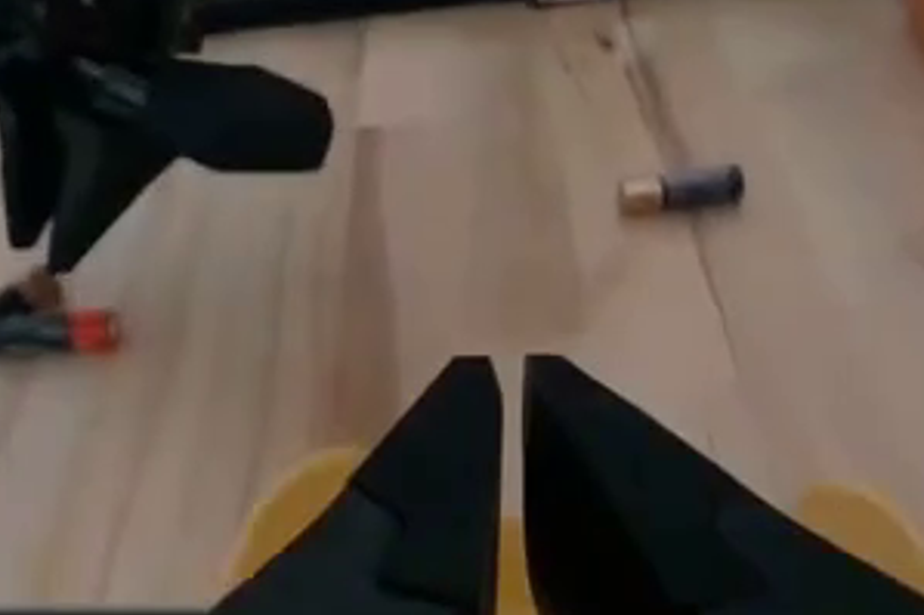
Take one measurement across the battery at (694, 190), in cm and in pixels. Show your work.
Actual size ≈ 5.0 cm
Opposite edges: (618, 200), (744, 184)
Apparent size = √((744 - 618)² + (200 - 184)²) = 127 px
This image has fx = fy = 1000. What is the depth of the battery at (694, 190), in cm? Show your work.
Distance from the camera = focal length × actual size / apparent size = 1000 × 5.0 / 127 = 39.4 cm
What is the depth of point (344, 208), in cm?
43.6
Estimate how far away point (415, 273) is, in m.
0.397
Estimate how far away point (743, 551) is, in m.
0.064
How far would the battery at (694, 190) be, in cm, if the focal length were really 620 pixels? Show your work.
Distance from the camera = focal length × actual size / apparent size = 620 × 5.0 / 127 = 24.4 cm
